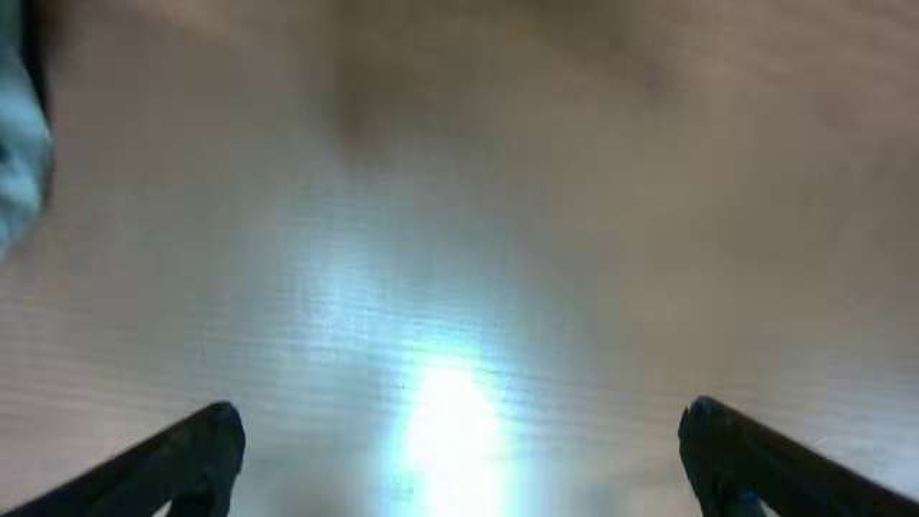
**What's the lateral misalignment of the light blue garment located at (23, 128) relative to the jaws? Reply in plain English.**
Should be 6.5 inches left.

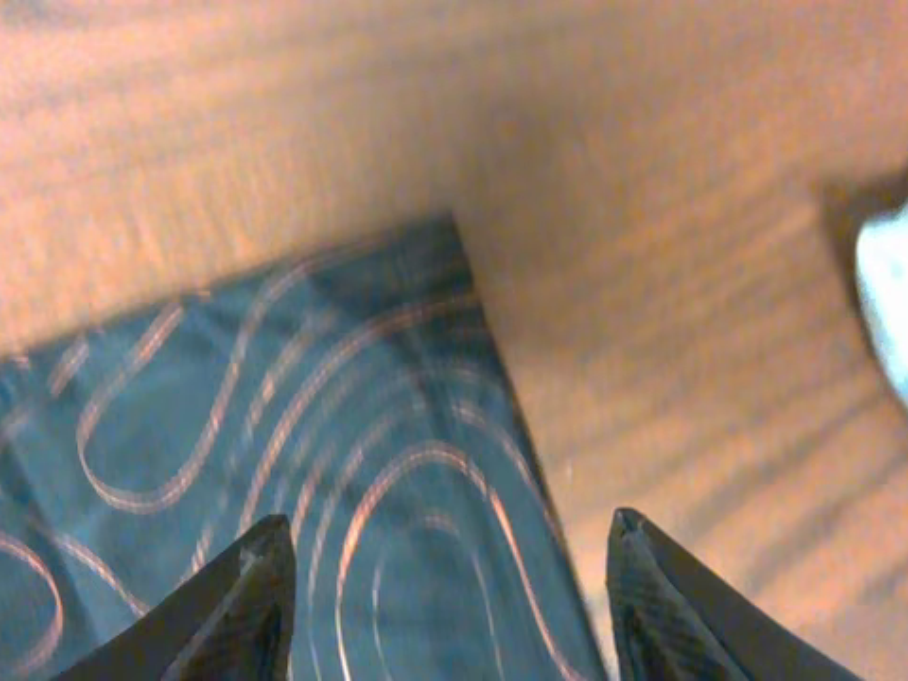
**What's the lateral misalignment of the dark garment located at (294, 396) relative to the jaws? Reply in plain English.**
Should be 1.8 inches left.

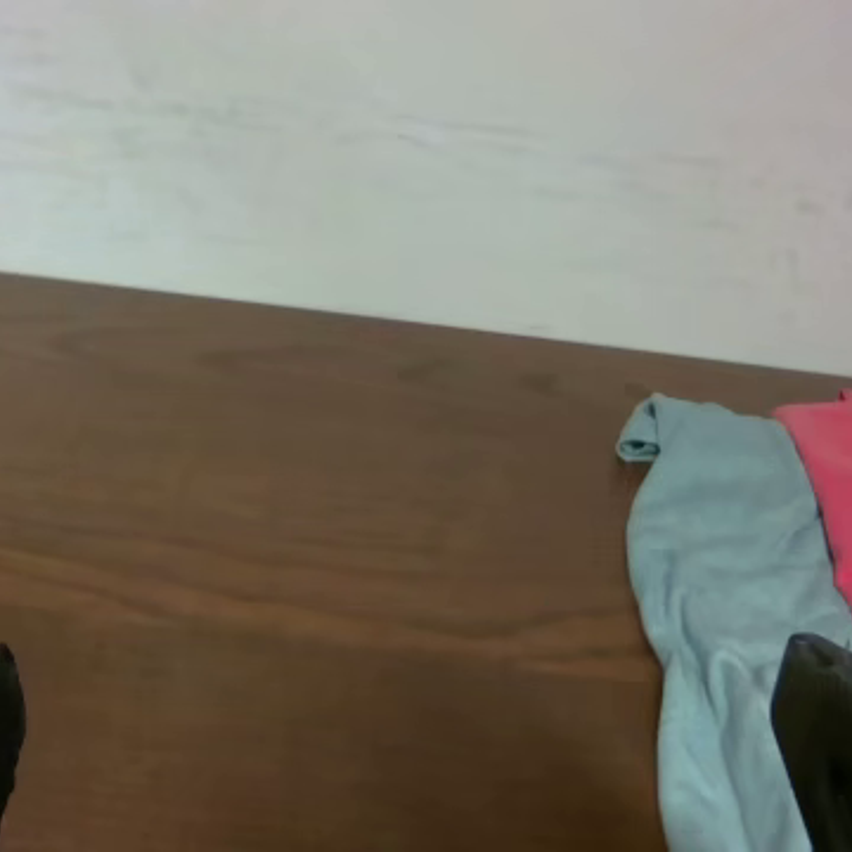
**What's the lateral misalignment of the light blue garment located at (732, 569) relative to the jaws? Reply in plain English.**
Should be 6.6 inches right.

